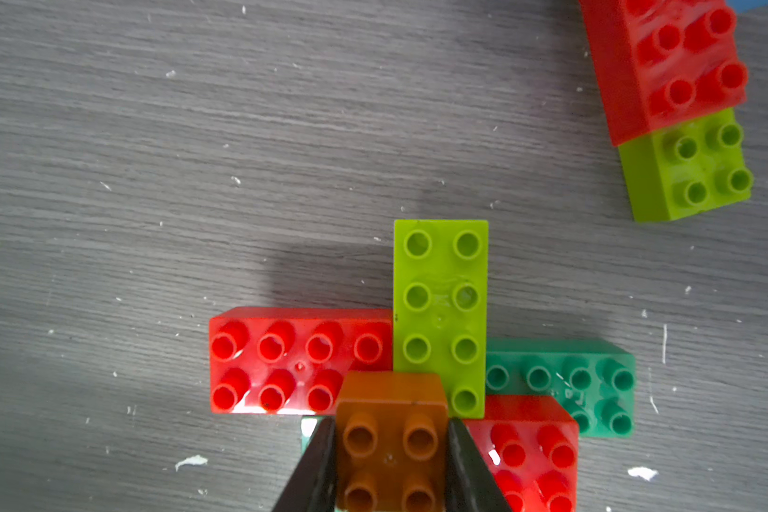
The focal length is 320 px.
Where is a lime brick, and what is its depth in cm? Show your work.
Location: (440, 249)
Edge pixels: (393, 318), (485, 319)
Span in pixels = √((485 − 393)² + (319 − 318)²) = 92 px
Actual span ≈ 3.0 cm
Depth = focal length × actual span ÷ span in pixels = 320 × 3.0 ÷ 92 = 10.4 cm
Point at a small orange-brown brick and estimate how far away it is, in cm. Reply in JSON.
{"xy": [390, 406], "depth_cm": 8.5}
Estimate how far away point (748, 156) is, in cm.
13.5
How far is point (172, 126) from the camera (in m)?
0.143
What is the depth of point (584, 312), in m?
0.140
